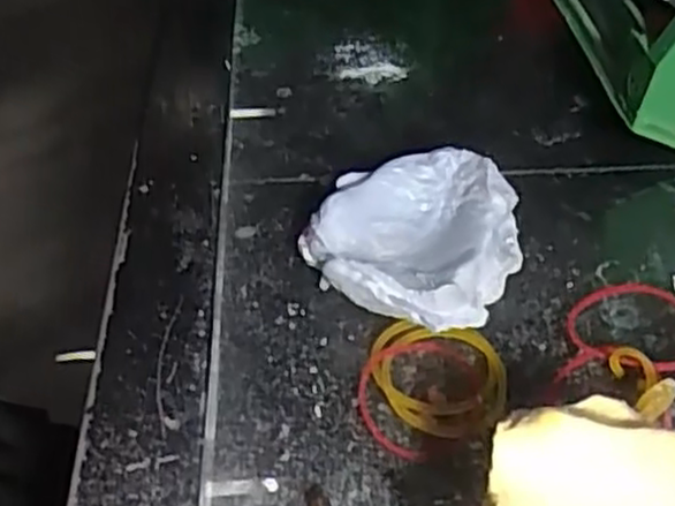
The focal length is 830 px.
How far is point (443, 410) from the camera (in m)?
0.21
